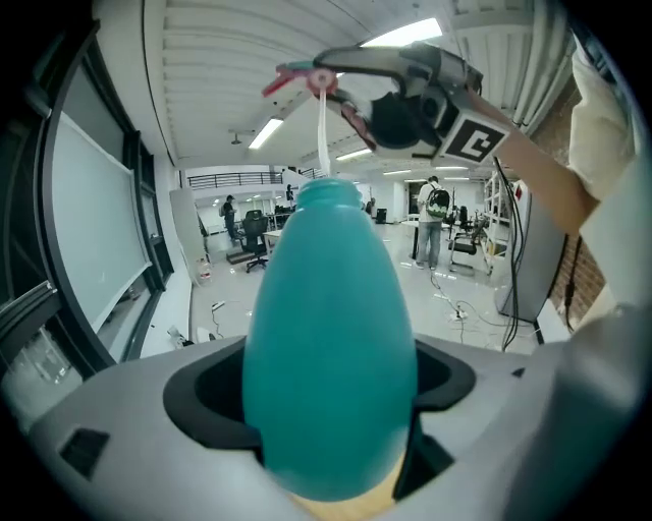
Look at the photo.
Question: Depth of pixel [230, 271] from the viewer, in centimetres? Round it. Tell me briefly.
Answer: Pixel [230, 271] lies at roughly 309 cm from the camera.

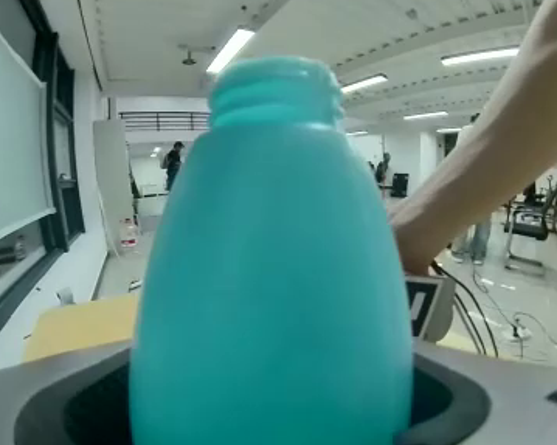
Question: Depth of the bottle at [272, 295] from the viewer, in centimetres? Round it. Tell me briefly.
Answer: The bottle at [272, 295] lies at roughly 5 cm from the camera.

